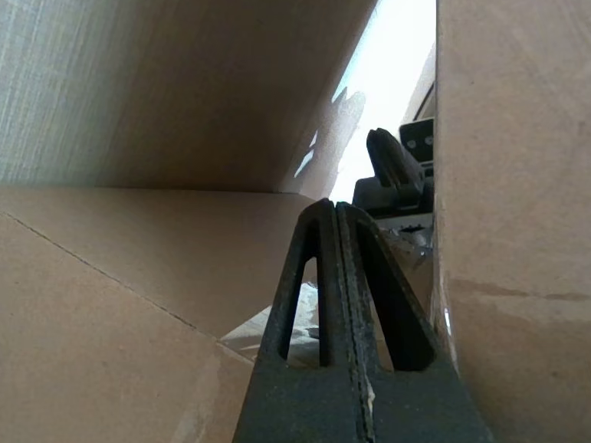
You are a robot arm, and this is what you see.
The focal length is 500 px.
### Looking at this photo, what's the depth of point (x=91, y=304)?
13.5 centimeters

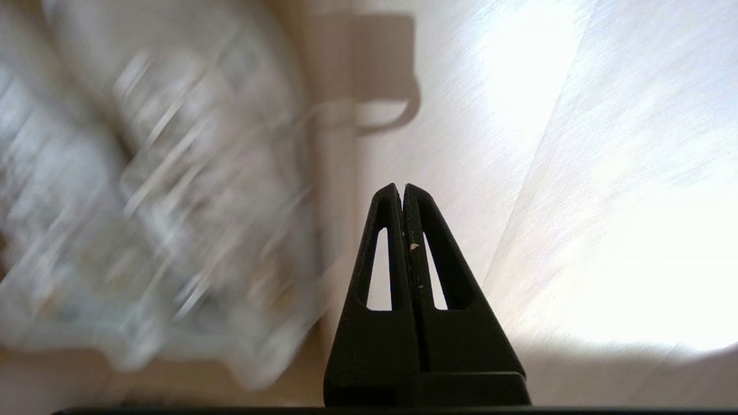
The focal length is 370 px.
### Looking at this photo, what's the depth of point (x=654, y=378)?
38.3 centimeters

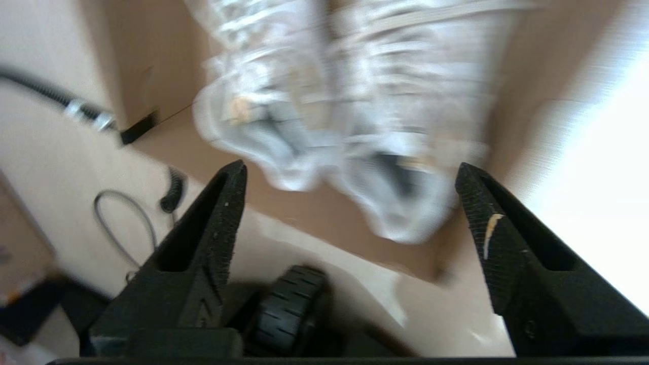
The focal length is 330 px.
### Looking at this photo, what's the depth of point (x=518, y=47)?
23.3 centimeters

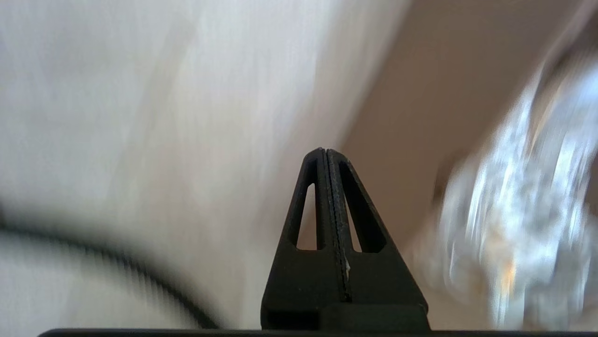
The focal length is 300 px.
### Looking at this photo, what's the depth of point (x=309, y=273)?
7.3 centimeters

